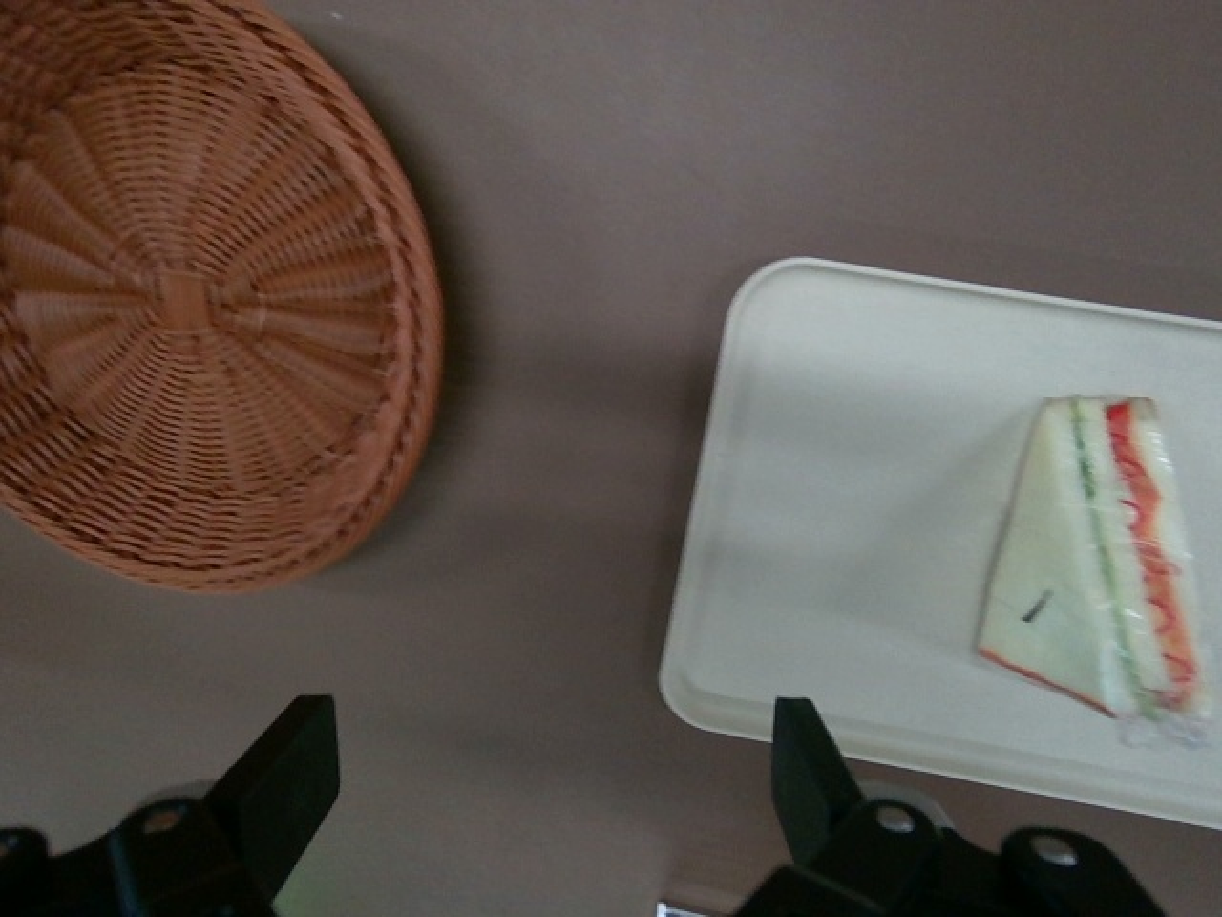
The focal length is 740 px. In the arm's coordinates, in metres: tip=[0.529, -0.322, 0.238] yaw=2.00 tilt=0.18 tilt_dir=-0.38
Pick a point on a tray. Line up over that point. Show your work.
Tray: pixel (842, 497)
Going straight down, the gripper lands at: (648, 440)
Offset right in the image ≈ 0.100 m
Offset up in the image ≈ -0.028 m
Image right, in the arm's axes = (cos(yaw), sin(yaw)) = (cos(2.00), sin(2.00)) = (-0.416, 0.909)
Image up, in the arm's axes = (-sin(yaw), cos(yaw)) = (-0.909, -0.416)
Move = offset right × image right + offset up × image up = 0.100 × (-0.416, 0.909) + (-0.028) × (-0.909, -0.416) = (-0.016, 0.103) m
Target = tip + move = (0.529, -0.322) + (-0.016, 0.103) = (0.513, -0.219) m
Length of the move = √((-0.016)² + 0.103²) = 0.104 m
Lined up already (within 0.02 m)? 0.104 ≥ 0.02, so no
